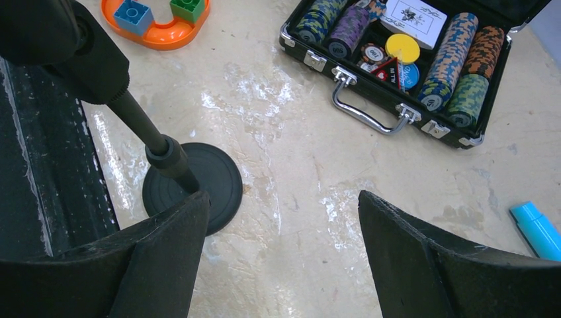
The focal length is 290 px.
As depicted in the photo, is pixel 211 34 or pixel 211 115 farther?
pixel 211 34

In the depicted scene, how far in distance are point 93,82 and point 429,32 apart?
45.5 cm

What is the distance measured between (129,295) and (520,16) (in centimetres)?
58.0

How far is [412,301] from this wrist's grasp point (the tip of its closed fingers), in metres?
0.075

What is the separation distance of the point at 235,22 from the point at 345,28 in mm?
155

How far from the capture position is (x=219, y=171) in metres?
0.328

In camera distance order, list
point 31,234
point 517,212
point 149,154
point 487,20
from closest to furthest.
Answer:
1. point 149,154
2. point 31,234
3. point 517,212
4. point 487,20

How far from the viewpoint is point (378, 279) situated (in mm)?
117

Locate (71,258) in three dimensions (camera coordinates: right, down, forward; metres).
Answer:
(-0.048, 0.021, 0.063)

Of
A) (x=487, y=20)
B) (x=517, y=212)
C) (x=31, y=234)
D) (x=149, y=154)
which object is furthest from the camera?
(x=487, y=20)

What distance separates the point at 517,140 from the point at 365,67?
0.254 metres

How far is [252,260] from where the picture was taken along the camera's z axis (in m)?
0.319

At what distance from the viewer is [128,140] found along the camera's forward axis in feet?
1.105

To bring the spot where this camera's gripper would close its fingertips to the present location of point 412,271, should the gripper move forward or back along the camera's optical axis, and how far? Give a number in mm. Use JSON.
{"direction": "back", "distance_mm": 61}

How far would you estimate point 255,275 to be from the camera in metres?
0.315

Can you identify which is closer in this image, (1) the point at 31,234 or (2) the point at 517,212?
(1) the point at 31,234

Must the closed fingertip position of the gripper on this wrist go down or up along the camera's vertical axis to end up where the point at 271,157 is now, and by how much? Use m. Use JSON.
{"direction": "up", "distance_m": 0.033}

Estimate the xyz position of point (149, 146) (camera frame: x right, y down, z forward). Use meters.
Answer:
(-0.085, -0.010, 0.177)

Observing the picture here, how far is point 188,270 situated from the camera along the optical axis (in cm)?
11.6

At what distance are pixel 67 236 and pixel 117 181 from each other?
0.071m

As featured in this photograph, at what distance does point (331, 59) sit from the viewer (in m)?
0.365

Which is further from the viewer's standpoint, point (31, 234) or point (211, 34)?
point (211, 34)

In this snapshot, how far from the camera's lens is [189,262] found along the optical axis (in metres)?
0.117

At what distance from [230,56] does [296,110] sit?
117 mm

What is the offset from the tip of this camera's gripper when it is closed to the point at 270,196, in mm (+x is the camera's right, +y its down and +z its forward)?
(-17, 14, 194)

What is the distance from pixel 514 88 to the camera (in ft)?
1.476

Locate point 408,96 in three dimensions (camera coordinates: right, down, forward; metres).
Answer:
(0.156, -0.085, 0.364)
